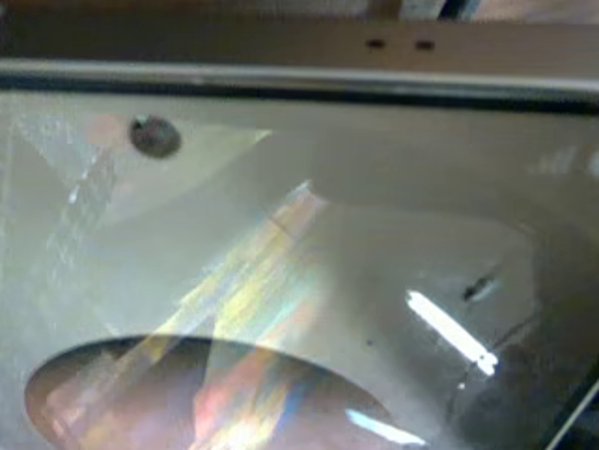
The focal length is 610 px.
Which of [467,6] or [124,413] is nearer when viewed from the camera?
[124,413]

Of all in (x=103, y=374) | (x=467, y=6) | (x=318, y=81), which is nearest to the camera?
(x=318, y=81)

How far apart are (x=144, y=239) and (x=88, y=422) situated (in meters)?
0.033

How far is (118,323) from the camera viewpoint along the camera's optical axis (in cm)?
6.1

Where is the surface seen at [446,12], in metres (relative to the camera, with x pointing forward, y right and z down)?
(0.100, 0.024, -0.034)

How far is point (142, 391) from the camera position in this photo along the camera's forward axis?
0.069m

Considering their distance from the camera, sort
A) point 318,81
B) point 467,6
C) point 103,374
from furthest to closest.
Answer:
1. point 467,6
2. point 103,374
3. point 318,81

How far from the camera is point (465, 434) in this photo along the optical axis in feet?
0.233

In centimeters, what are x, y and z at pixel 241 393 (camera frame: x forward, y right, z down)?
(6.8, -0.7, 1.9)

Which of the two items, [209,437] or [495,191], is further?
[209,437]

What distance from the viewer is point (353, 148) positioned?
0.153ft

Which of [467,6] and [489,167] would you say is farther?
[467,6]

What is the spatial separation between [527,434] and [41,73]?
63 mm

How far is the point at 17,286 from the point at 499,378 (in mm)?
50

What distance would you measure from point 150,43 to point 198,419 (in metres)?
0.045

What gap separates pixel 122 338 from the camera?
6.3 centimetres

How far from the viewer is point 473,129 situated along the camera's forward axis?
0.148 feet

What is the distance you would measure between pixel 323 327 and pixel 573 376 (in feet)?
0.086

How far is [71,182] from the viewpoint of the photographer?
1.96 inches

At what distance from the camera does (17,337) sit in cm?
6.3

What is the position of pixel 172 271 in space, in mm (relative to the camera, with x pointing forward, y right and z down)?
(56, -12, 4)

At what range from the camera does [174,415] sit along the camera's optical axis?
2.83 inches
